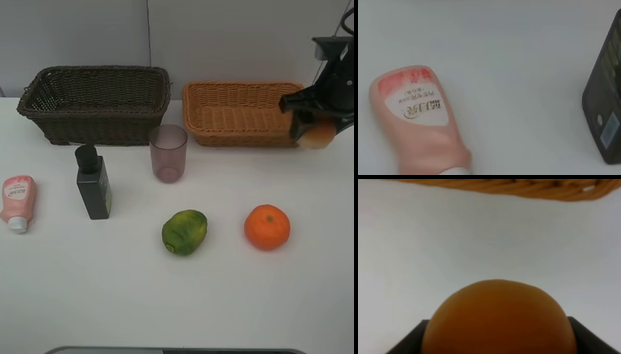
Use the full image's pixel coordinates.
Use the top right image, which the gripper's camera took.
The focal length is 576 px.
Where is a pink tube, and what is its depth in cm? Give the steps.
Position in the image: (421, 133)
Endpoints: (395, 154), (457, 127)
Apparent size = sqrt((457 - 395)^2 + (154 - 127)^2) = 68 px
Real size ≈ 4.8 cm
Distance = focal length * real size / apparent size = 576 * 4.8 / 68 = 40.7 cm
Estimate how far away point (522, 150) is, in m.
0.427
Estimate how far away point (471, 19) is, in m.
0.508
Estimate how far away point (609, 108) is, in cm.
39.9
